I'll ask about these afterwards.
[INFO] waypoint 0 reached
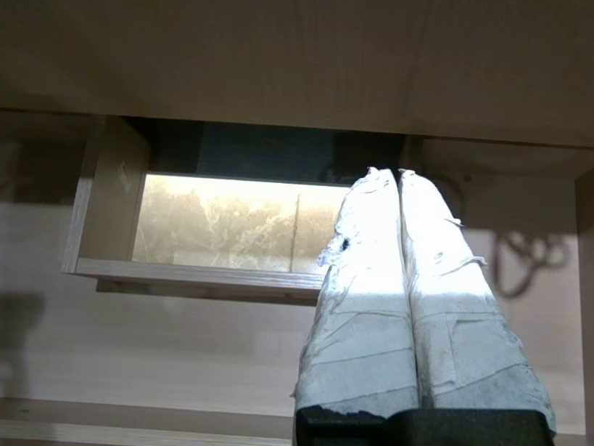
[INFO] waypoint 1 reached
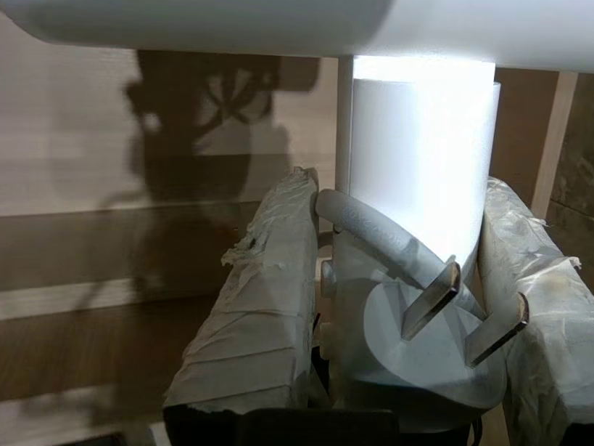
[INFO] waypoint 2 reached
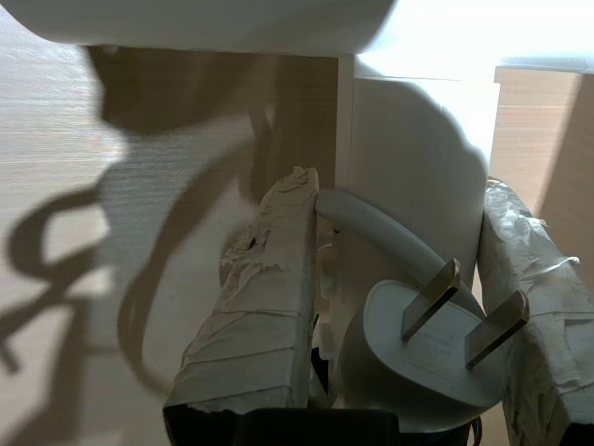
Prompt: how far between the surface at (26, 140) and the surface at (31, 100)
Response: 0.4in

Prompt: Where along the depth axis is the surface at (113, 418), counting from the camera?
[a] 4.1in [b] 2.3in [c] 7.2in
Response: c

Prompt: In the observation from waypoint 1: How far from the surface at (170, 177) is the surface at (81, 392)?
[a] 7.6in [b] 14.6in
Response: a

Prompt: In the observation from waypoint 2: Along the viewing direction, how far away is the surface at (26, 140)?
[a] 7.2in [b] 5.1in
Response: b

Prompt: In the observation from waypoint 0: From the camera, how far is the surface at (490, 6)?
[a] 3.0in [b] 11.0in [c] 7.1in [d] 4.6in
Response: b

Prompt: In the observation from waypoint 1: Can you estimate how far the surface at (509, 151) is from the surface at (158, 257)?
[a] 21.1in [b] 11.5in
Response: b

